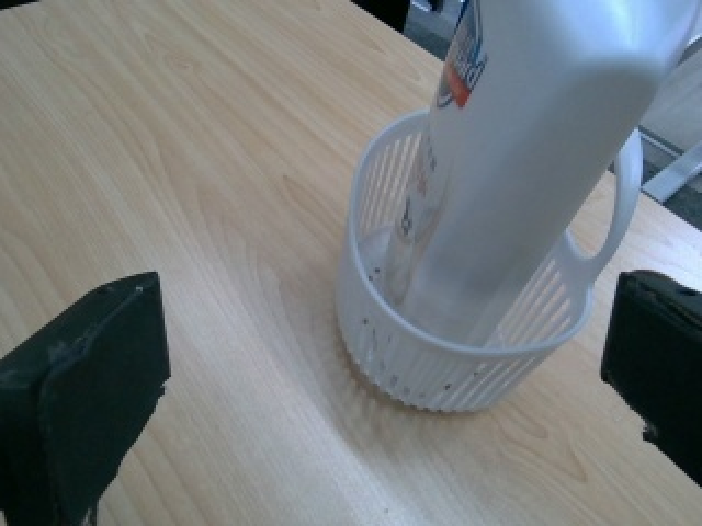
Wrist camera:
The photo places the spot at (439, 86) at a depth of 16.1 centimeters.
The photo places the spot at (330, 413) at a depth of 24.2 centimeters.
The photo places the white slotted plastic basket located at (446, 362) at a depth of 18.0 centimeters.
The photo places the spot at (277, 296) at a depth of 27.8 centimeters.
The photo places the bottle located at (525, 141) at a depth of 12.2 centimeters.
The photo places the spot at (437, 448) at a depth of 23.7 centimeters.
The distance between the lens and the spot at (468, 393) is 21.4 centimeters.
